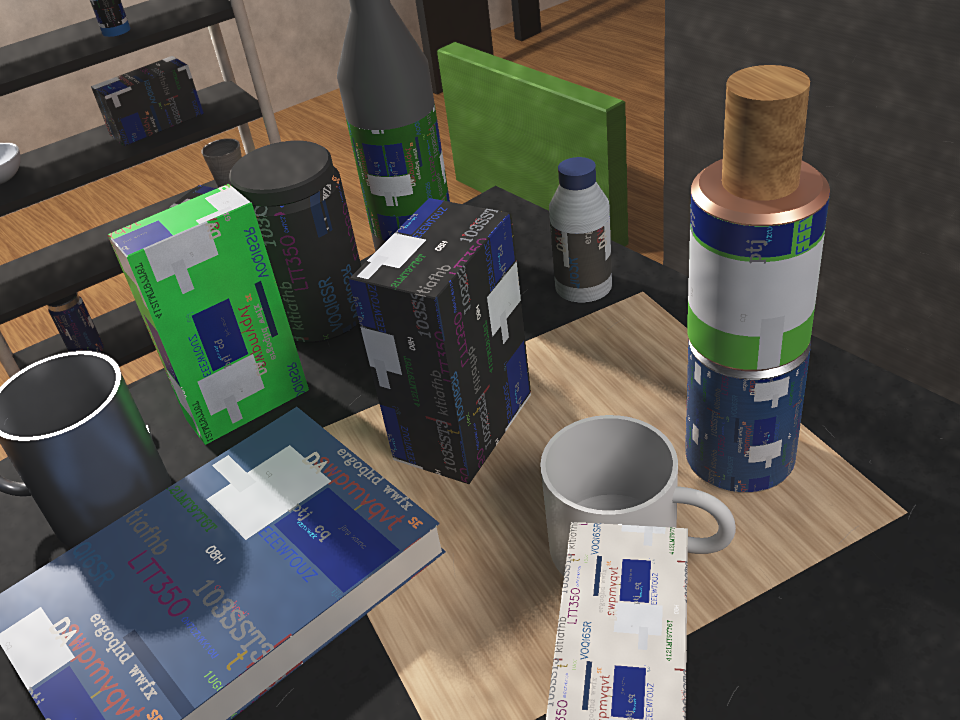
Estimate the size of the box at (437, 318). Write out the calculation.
Physical size ≈ 19.4 cm
Edges: (425, 202), (455, 479)
Size in pixels = √((455 - 425)² + (479 - 202)²) = 279 px
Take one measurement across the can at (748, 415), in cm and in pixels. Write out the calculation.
Physical size ≈ 7.1 cm
Edges: (686, 414), (800, 417)
Size in pixels = √((800 - 686)² + (417 - 414)²) = 114 px
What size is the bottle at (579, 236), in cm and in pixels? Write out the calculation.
Physical size ≈ 12.3 cm
Edges: (577, 157), (582, 301)
Size in pixels = √((582 - 577)² + (301 - 157)²) = 144 px
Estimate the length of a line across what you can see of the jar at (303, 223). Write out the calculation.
Physical size ≈ 16.5 cm
Edges: (271, 144), (347, 331)
Size in pixels = √((347 - 271)² + (331 - 144)²) = 202 px
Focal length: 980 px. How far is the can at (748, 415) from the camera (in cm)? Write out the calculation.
Distance from the camera = focal length × physical size / size in pixels = 980 × 7.1 / 114 = 61.0 cm
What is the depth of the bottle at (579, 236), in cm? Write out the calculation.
Distance from the camera = focal length × physical size / size in pixels = 980 × 12.3 / 144 = 83.7 cm
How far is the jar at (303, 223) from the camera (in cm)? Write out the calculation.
Distance from the camera = focal length × physical size / size in pixels = 980 × 16.5 / 202 = 80.0 cm
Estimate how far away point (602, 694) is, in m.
0.471
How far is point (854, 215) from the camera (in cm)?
102.4
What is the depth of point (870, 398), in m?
0.709
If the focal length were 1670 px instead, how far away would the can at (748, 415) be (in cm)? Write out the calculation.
Distance from the camera = focal length × physical size / size in pixels = 1670 × 7.1 / 114 = 104.0 cm
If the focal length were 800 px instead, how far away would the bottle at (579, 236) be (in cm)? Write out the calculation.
Distance from the camera = focal length × physical size / size in pixels = 800 × 12.3 / 144 = 68.3 cm
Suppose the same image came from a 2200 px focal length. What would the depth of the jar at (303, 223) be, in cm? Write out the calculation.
Distance from the camera = focal length × physical size / size in pixels = 2200 × 16.5 / 202 = 179.7 cm
